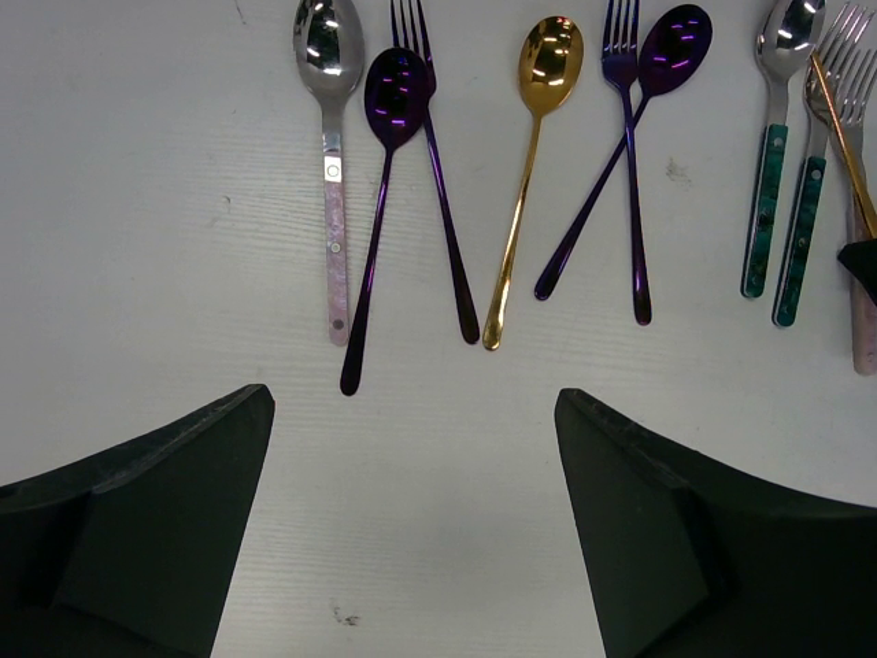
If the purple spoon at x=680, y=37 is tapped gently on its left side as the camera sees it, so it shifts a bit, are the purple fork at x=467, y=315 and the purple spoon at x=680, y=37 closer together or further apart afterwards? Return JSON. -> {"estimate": "further apart"}
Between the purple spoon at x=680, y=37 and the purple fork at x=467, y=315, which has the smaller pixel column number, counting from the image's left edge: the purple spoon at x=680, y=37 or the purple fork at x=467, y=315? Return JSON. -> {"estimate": "the purple fork"}
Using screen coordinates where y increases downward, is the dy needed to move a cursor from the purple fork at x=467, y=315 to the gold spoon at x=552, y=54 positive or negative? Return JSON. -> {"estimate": "negative"}
